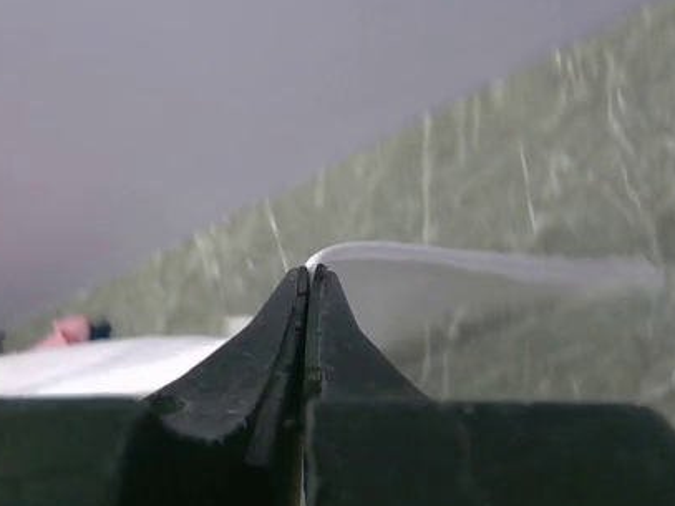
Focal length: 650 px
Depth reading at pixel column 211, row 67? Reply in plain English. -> Judging by eye, pixel column 211, row 67 is 26.7in from the camera.
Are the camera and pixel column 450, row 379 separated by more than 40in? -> Nope
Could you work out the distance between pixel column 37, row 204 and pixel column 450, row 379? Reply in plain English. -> The Euclidean distance from pixel column 37, row 204 to pixel column 450, row 379 measures 22.2in.
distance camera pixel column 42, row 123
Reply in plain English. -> The depth at pixel column 42, row 123 is 28.1in.
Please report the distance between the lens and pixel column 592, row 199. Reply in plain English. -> The camera is separated from pixel column 592, row 199 by 24.9in.
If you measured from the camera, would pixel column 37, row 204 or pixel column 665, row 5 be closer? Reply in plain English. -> Of pixel column 37, row 204 and pixel column 665, row 5, the one in front from the camera's view is pixel column 665, row 5.
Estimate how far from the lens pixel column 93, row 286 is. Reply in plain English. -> Seen from the camera, pixel column 93, row 286 lies at a depth of 39.3in.
